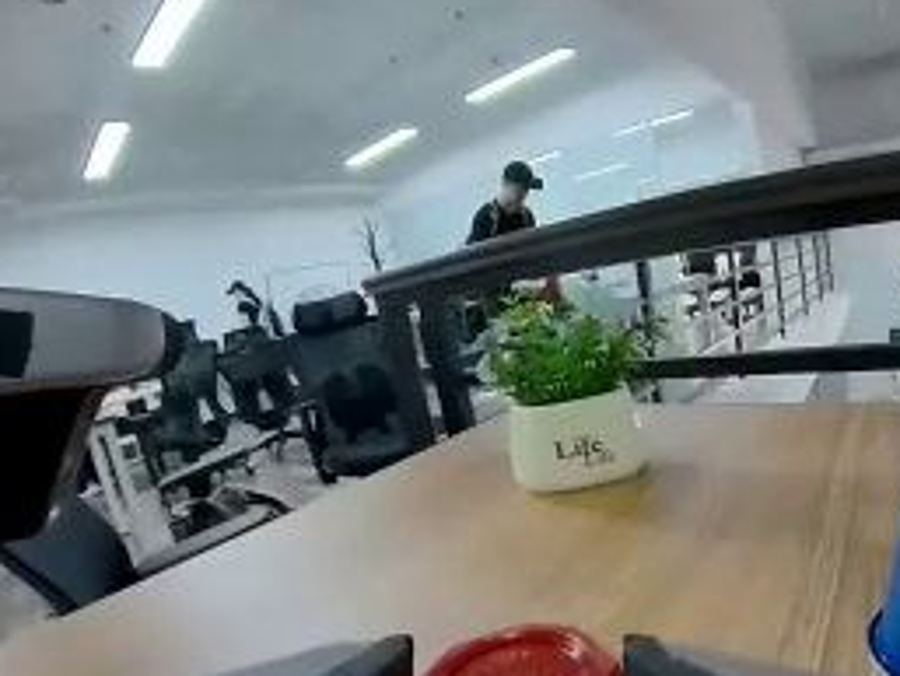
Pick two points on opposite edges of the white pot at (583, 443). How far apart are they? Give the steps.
True span ~ 11.2 cm
Opposite edges: (513, 453), (641, 432)
Span in the image = sqrt((641 - 513)**2 + (453 - 432)**2) = 130 px
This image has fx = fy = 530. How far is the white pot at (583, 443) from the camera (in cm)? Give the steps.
Distance from the camera = focal length * true span / span in the image = 530 * 11.2 / 130 = 45.7 cm
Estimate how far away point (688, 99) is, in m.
4.563
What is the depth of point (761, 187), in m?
0.600
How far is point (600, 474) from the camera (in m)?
0.439
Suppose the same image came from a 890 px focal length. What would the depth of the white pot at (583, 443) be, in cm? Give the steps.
Distance from the camera = focal length * true span / span in the image = 890 * 11.2 / 130 = 76.7 cm
